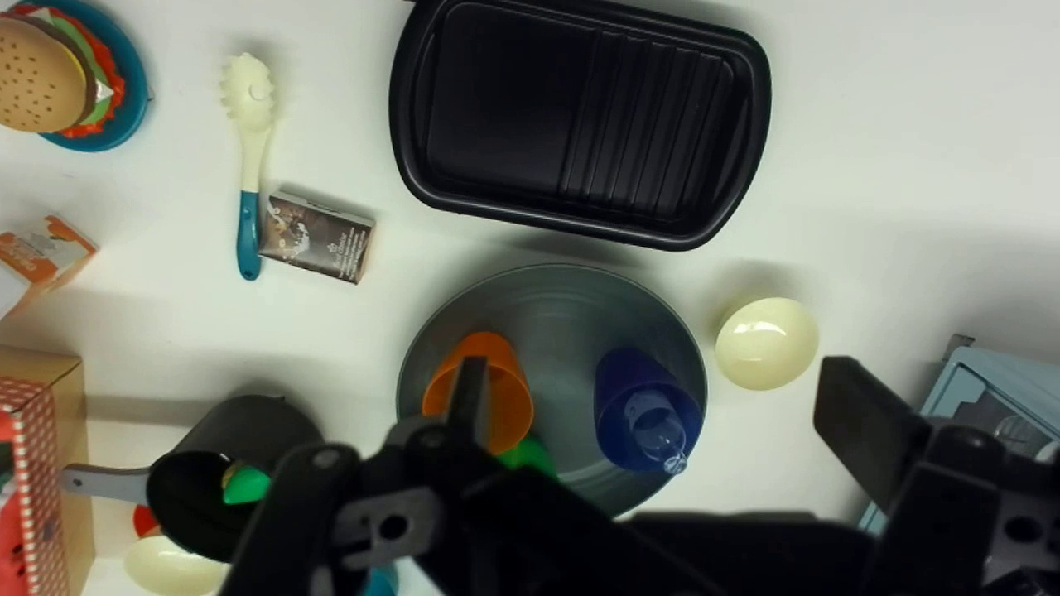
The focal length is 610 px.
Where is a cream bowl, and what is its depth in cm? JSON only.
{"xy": [767, 344], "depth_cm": 48.9}
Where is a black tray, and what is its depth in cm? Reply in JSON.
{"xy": [514, 98], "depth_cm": 41.9}
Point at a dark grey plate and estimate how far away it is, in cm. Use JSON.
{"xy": [555, 306], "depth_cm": 48.7}
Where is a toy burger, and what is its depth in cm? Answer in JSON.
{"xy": [41, 74], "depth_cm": 34.8}
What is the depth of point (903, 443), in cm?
12.4
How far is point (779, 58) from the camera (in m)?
0.42
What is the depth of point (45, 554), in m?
0.46
